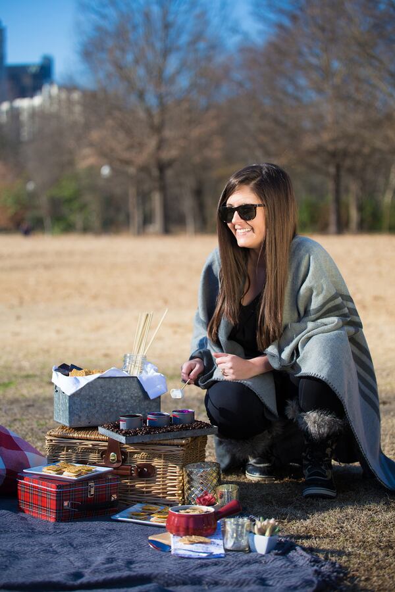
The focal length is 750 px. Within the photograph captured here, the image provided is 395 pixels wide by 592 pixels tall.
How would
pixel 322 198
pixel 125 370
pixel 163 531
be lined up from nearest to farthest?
pixel 163 531 < pixel 125 370 < pixel 322 198

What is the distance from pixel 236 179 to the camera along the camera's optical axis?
327 centimetres

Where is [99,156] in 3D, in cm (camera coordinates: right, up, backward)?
(-389, 557, -2969)

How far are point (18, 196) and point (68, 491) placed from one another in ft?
143

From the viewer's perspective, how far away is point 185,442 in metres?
2.91

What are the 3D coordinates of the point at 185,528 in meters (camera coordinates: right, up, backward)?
(-0.04, -0.79, -2.54)

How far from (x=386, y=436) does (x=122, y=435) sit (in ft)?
5.86

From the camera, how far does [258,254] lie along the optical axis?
3410 millimetres

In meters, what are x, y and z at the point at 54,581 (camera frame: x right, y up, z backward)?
(-0.42, -0.83, -2.18)

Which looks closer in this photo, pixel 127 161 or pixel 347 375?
pixel 347 375

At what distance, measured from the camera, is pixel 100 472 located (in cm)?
284

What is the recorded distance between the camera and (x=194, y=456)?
304 centimetres

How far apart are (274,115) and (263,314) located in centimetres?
2453

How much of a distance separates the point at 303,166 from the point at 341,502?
2543 centimetres

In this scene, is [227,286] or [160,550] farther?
[227,286]

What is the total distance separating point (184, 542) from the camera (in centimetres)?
248

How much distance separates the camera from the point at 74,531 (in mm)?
2662

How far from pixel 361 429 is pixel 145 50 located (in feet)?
91.0

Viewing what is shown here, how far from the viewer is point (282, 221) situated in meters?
3.21

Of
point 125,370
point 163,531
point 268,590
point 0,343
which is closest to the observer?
point 268,590

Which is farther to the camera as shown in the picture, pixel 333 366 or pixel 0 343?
pixel 0 343

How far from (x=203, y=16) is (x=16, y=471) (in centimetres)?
2847

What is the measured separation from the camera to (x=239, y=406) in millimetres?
3123
